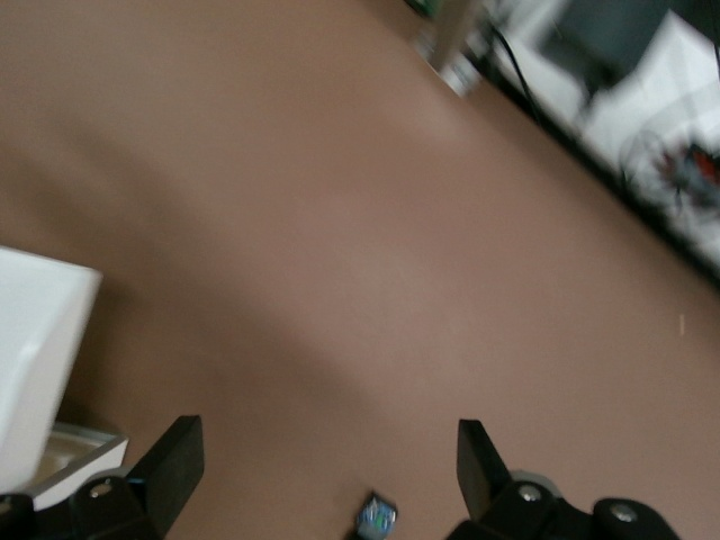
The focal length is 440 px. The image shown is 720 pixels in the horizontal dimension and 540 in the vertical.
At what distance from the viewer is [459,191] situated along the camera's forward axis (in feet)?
1.719

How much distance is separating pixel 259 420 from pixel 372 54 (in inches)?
17.94

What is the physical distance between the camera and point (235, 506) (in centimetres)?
48.4

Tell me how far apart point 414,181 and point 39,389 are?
41.6cm

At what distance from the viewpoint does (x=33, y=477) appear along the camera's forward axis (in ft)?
1.151

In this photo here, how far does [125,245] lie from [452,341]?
39.5cm

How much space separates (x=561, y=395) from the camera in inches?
20.14

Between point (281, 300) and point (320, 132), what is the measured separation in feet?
0.676

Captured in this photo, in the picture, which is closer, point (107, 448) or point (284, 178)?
point (107, 448)

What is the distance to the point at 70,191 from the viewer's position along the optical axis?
50.0 cm

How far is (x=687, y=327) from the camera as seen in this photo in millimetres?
524

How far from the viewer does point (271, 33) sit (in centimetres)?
52.8

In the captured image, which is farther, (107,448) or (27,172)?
(27,172)

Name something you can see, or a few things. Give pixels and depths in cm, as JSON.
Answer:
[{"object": "cabinet", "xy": [39, 361], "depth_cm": 33.2}]

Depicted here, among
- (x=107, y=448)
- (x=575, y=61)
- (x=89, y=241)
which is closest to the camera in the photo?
(x=107, y=448)

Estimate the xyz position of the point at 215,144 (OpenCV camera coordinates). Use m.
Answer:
(-0.174, -0.151, 0.514)

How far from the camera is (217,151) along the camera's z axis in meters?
0.513

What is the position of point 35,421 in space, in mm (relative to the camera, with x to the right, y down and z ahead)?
(-254, 116, 335)
